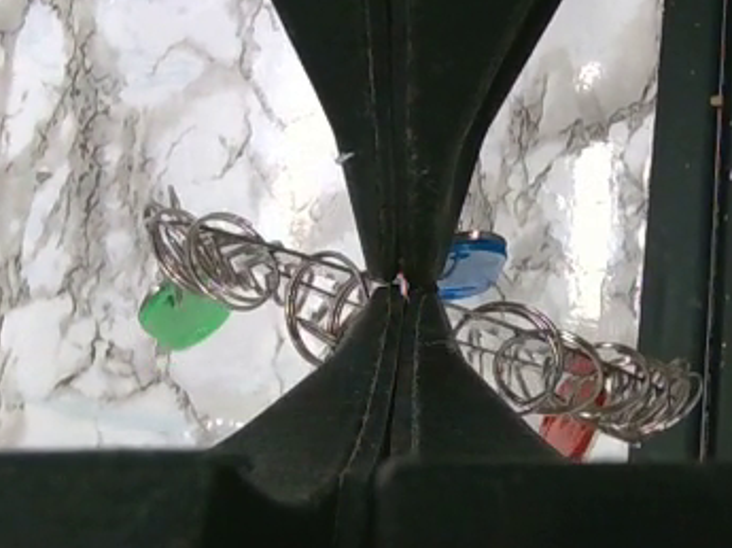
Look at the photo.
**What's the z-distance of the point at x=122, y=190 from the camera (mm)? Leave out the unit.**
381

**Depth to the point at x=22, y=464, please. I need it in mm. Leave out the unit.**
36

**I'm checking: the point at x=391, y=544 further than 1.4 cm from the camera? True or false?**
true

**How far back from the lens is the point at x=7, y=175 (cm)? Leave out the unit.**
38.2

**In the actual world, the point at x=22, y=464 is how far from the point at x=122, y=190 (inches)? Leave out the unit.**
14.2

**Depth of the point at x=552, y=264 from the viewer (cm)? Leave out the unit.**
37.3

